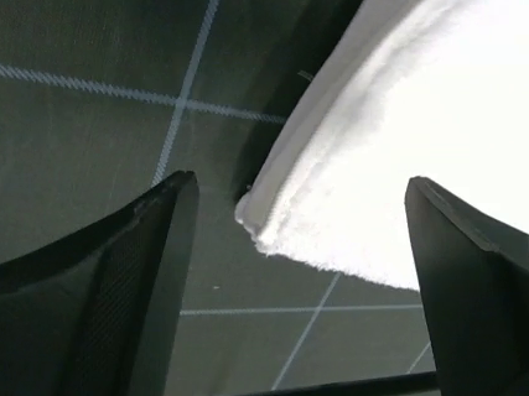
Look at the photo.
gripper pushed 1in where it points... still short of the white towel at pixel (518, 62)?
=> Yes.
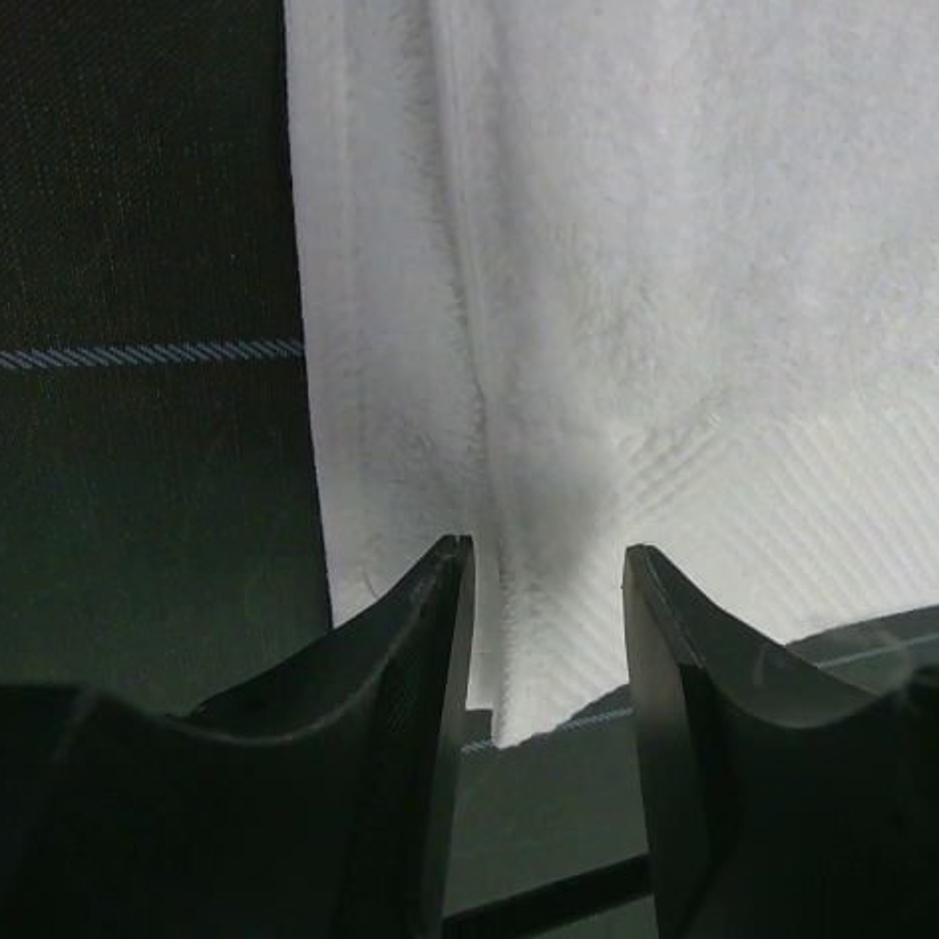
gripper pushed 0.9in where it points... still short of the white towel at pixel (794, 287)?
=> Yes.
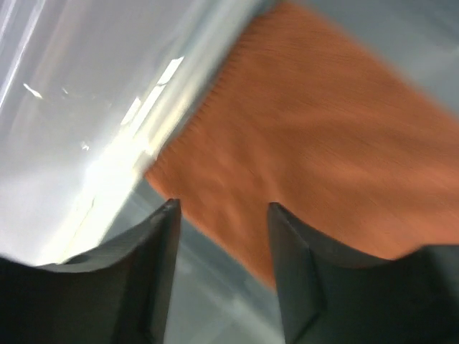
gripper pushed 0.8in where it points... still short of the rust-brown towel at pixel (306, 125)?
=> Yes.
